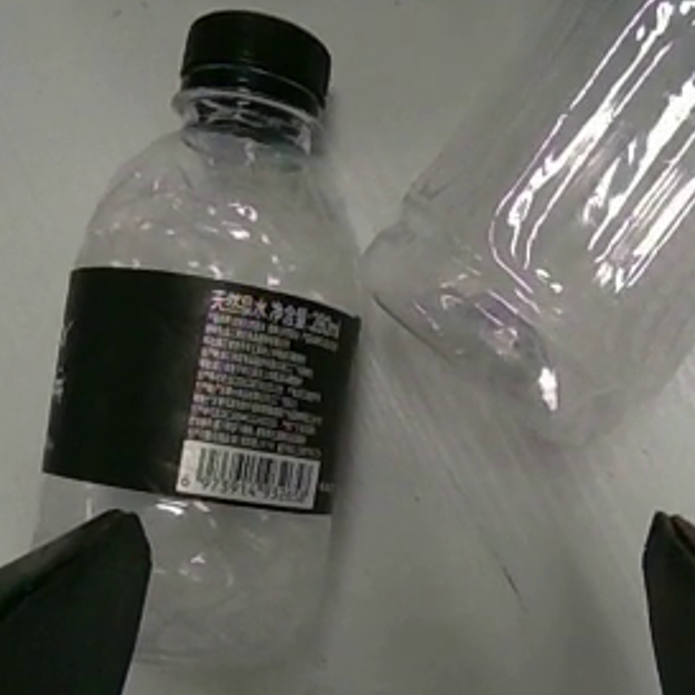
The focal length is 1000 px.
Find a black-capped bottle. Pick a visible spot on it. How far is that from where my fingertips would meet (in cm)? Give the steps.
Where the fingertips would meet: pixel (393, 538), depth ≈ 14.9 cm
Black-capped bottle: pixel (212, 347), depth ≈ 18.8 cm
Forward = object depth − fingertip depth = 18.8 − 14.9 = 3.9 cm
Right of the fingertips ≈ -3.6 cm
Down from the fingertips ≈ -3.2 cm
Total distance = √(forward² + right² + down²) = √(3.9² + (-3.6)² + (-3.2)²) = 6.2 cm
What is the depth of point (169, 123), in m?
0.247
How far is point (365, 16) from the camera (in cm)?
23.8
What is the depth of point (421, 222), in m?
0.205
